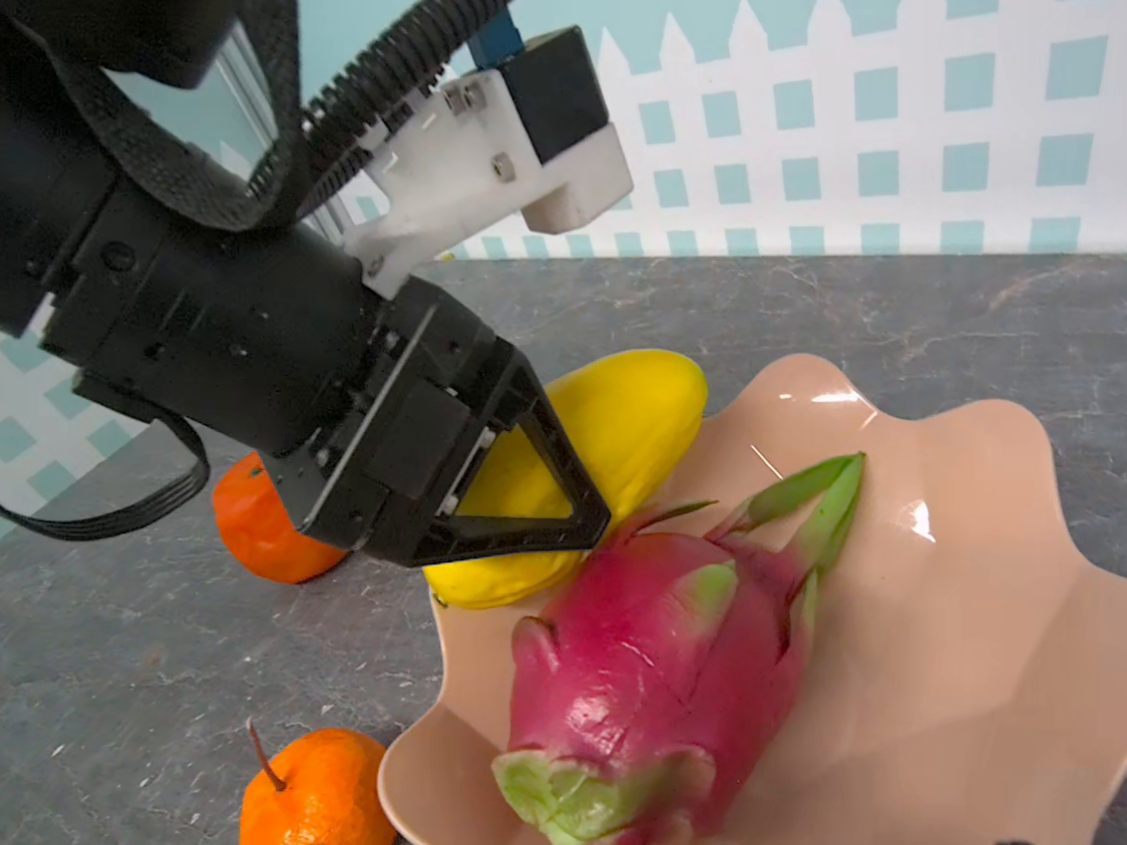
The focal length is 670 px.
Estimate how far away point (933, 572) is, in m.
0.27
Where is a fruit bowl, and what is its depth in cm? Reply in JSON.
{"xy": [998, 672], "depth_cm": 23.2}
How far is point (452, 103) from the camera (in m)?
0.18
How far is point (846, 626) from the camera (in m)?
0.28
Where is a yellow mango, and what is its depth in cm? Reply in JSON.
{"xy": [631, 404], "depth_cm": 24.6}
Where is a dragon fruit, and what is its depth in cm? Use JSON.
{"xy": [664, 655], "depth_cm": 18.9}
